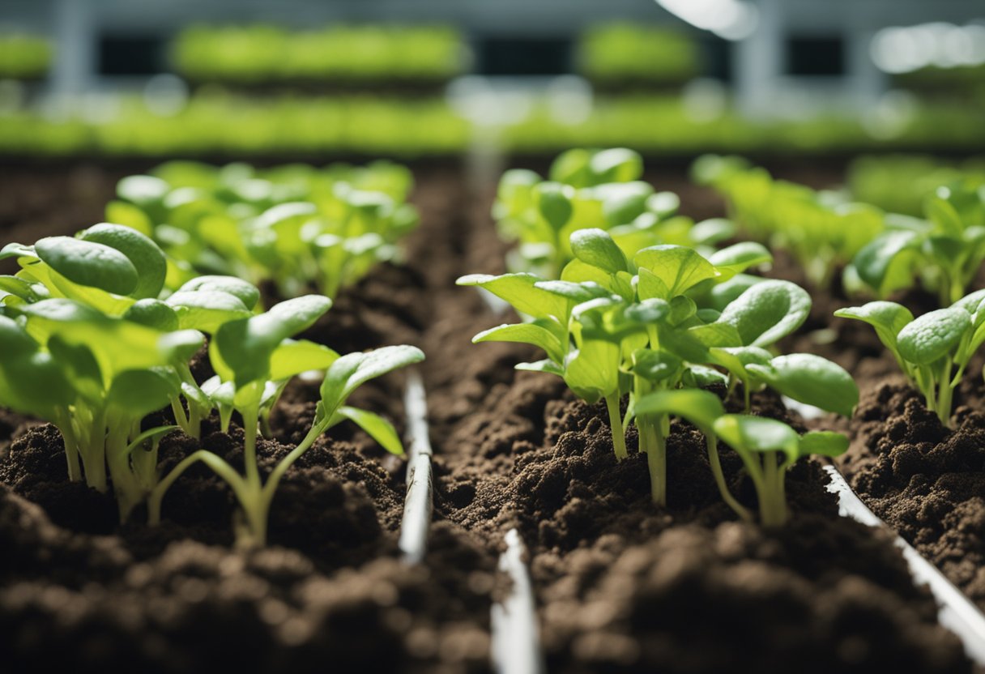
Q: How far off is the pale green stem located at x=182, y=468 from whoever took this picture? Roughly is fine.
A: 12 inches
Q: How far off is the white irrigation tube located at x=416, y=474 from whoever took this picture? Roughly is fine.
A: 15 inches
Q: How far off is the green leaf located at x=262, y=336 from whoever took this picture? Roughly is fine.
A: 12 inches
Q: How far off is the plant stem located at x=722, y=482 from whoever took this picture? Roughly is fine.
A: 13 inches
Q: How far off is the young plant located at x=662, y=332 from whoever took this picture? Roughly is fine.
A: 13 inches
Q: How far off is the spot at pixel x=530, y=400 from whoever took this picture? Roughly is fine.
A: 17 inches
